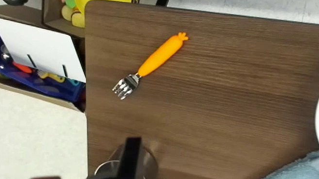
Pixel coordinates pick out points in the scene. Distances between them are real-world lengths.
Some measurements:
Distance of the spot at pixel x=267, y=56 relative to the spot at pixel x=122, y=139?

283 mm

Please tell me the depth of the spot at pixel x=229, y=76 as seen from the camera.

524 mm

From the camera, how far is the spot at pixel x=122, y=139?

621 mm

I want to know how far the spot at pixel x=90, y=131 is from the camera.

633 mm

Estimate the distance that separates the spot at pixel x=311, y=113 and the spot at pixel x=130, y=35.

294 mm

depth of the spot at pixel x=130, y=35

551 mm

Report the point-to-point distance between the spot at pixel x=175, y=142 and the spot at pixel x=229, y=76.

150 mm

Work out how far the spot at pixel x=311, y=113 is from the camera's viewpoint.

503 mm

